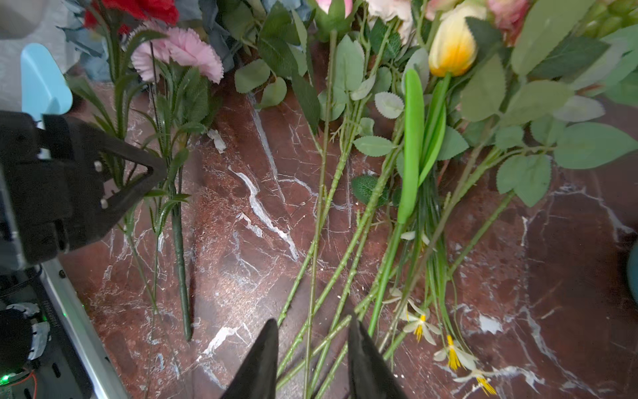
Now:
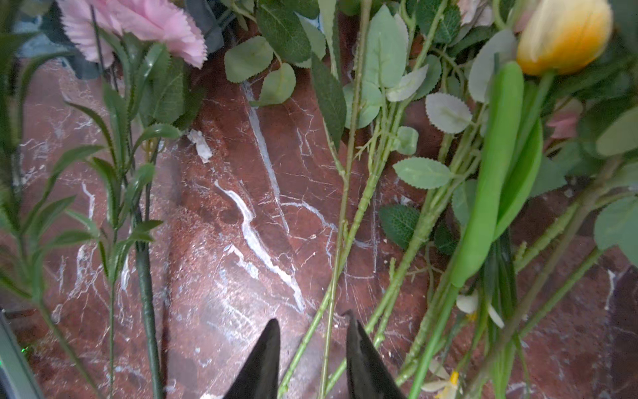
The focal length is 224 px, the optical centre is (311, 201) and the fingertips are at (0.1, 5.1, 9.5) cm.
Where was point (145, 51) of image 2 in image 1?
[183, 72]
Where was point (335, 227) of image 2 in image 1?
[319, 195]
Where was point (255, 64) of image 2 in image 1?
[257, 79]
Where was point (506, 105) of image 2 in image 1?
[410, 94]
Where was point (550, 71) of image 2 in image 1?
[448, 73]
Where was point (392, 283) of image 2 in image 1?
[358, 228]
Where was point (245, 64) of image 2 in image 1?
[250, 79]
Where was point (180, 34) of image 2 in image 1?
[207, 60]
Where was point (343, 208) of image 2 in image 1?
[321, 177]
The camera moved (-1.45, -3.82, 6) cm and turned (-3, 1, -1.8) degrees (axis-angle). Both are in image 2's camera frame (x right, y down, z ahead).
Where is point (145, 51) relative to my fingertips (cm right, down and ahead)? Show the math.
Match in image 1: (183, 72)
Lens distortion: small
Without the rotation = (183, 72) rotated by (3, -1, 1.8) degrees = (178, 50)
Parallax in x = 178 - 145 = 33 px
Pixels from centre = 178 - 311 = -133 px
Depth = (focal length * move right - pixels from centre * move ahead) / parallax = (224 * (-1.45) - (-133) * 6) / 33 = (-324.8 - (-798)) / 33 = 473.2 / 33 = 14.3 cm
Right of the camera: about -10.6 cm
Down from the camera: about -9.0 cm
From the fingertips = (right, down, depth) - fingertips = (-10.6, -9.0, 14.3) - (0.1, 5.1, 9.5) = (-10.7, -14.1, 4.8) cm
Between the fingers? no
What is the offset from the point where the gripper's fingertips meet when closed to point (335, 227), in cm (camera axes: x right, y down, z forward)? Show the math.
Match in image 1: (319, 195)
Lens distortion: small, but non-square pixels can throw off triangulation
Depth by eye: about 18.5 cm
Right of the camera = (x - centre x) * depth / focal length = (335 - 311) * 18.5 / 224 = 2.0 cm
Down from the camera = (y - centre y) * depth / focal length = (227 - 201) * 18.5 / 224 = 2.1 cm
From the fingertips = (right, down, depth) - fingertips = (2.0, 2.1, 18.5) - (0.1, 5.1, 9.5) = (1.9, -3.0, 9.0) cm
Between the fingers? no
